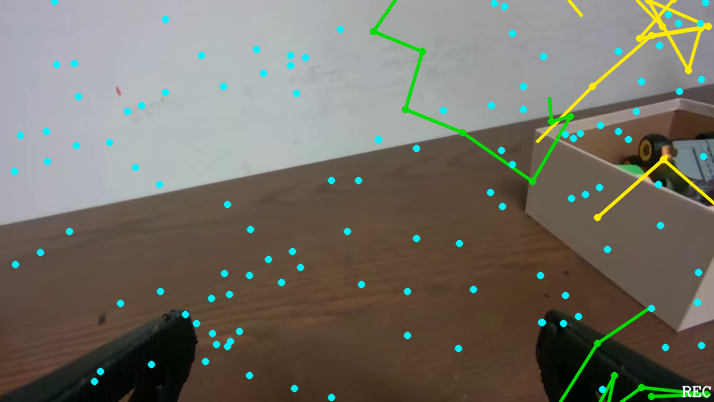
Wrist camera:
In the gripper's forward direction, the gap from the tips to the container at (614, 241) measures 18.8 cm.
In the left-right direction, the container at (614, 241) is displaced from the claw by 21.6 cm right.
